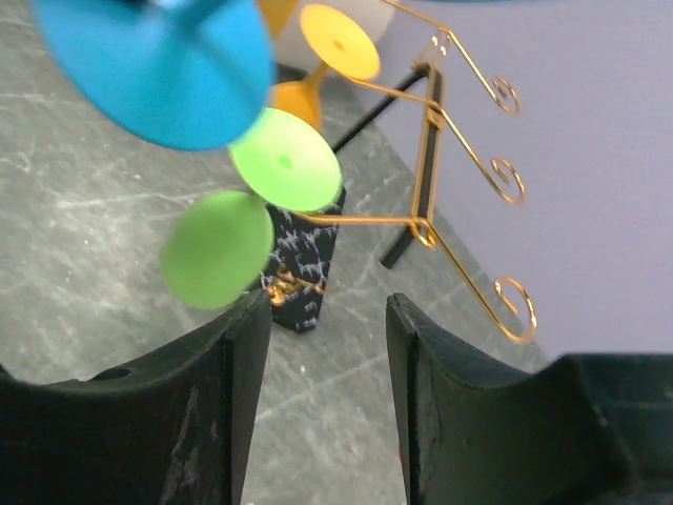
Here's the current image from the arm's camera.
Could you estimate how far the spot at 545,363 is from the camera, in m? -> About 0.883 metres.
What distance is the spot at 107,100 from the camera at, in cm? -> About 11.3 centimetres.
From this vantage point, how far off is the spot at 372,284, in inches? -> About 25.8 inches.
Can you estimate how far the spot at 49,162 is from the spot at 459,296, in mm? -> About 662 millimetres.
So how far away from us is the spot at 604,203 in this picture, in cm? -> About 68.2 centimetres.
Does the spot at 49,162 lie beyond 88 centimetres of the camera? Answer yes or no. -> No.
